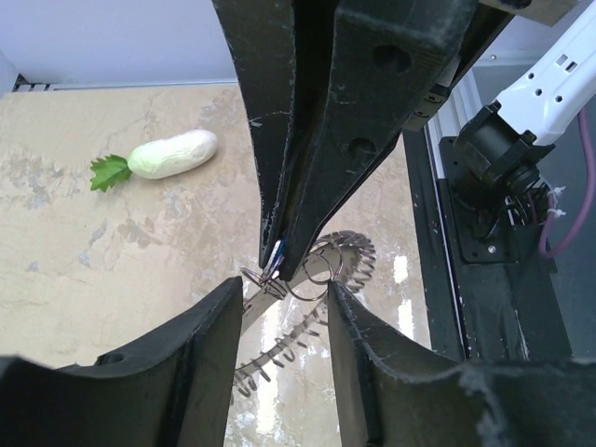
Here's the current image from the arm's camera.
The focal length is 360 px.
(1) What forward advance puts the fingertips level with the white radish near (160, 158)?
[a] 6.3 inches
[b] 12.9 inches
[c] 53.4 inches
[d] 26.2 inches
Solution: [b] 12.9 inches
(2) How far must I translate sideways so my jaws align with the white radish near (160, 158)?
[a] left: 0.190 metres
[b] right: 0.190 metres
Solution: [a] left: 0.190 metres
